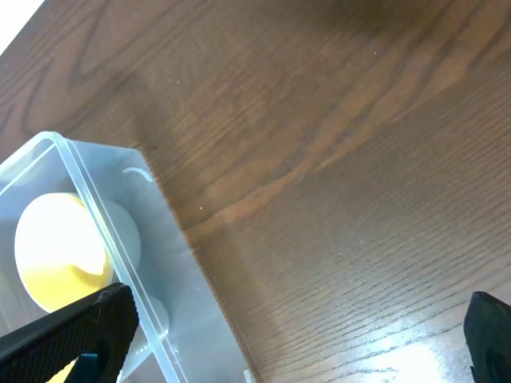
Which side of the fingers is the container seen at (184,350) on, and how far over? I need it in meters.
Left by 0.119 meters
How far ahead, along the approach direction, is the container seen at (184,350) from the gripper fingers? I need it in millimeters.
188 millimeters
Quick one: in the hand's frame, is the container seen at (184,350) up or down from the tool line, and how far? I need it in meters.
Down by 0.234 meters
